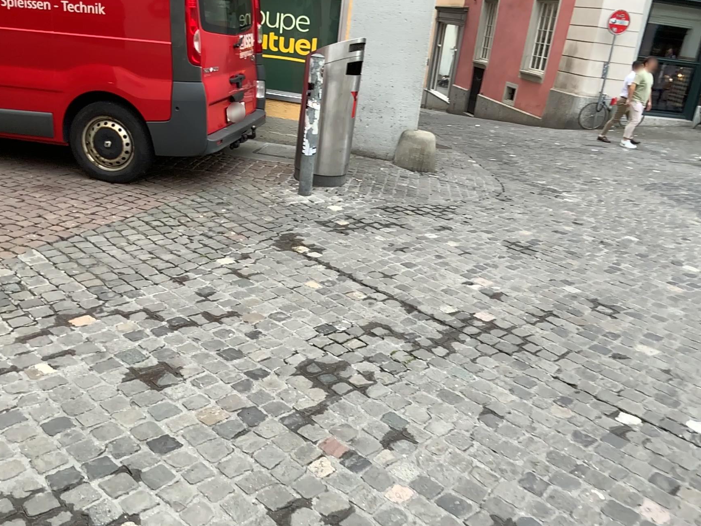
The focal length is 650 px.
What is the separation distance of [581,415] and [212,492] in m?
1.54

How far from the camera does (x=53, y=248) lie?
382cm

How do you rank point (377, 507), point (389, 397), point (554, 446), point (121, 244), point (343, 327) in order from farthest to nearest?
1. point (121, 244)
2. point (343, 327)
3. point (389, 397)
4. point (554, 446)
5. point (377, 507)

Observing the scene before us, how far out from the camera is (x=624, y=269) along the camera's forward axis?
15.1 ft

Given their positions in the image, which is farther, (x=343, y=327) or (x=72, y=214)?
(x=72, y=214)

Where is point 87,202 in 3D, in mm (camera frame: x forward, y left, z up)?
(4714, 1923, 444)

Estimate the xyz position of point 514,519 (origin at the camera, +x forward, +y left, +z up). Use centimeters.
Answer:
(207, -52, -82)

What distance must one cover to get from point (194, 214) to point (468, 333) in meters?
2.39

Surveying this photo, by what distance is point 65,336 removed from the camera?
2.87 m

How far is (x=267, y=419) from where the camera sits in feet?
8.05

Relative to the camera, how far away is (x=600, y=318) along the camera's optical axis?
369 cm

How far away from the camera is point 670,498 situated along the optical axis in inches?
88.7

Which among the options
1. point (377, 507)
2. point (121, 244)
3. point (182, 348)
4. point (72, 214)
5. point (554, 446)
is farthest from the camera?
point (72, 214)

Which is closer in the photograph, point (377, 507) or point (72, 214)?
point (377, 507)

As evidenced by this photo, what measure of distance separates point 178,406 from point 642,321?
265cm

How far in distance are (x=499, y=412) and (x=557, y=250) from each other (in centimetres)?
245

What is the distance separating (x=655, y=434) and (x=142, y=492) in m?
1.97

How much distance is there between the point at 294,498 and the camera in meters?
2.06

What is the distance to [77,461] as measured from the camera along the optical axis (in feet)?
6.93

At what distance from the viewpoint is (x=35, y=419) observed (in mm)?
2296

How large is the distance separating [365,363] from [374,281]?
1005mm

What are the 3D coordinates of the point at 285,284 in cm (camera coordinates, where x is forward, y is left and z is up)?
(371, 37, -12)

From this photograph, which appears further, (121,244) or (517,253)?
(517,253)
